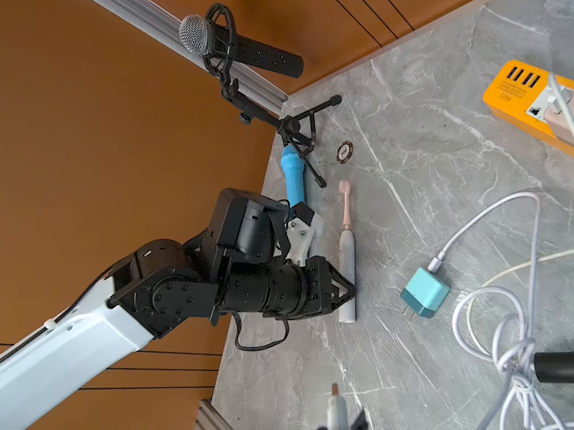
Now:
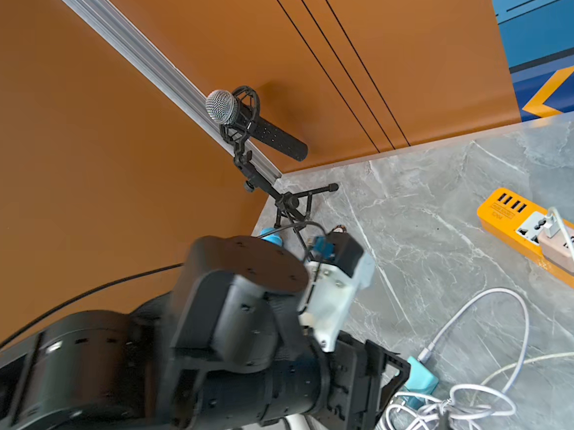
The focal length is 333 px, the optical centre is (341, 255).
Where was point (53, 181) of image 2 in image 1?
[69, 151]
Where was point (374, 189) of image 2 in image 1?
[377, 93]
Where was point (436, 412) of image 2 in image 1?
[448, 320]
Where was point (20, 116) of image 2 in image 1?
[21, 93]
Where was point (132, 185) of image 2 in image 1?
[142, 140]
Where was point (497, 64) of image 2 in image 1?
out of view
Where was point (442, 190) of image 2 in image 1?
[448, 77]
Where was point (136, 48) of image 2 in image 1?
out of view
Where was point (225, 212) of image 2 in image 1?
[238, 149]
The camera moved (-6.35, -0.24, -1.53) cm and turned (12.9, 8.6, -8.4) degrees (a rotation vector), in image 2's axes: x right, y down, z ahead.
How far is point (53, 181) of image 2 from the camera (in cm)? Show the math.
In image 1: (69, 151)
Lens distortion: small, but non-square pixels can throw off triangulation
Estimated depth ≈ 58.1 cm
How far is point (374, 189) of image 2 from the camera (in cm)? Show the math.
In image 1: (377, 93)
Lens distortion: small, but non-square pixels can throw off triangulation
Estimated depth ≈ 64.1 cm
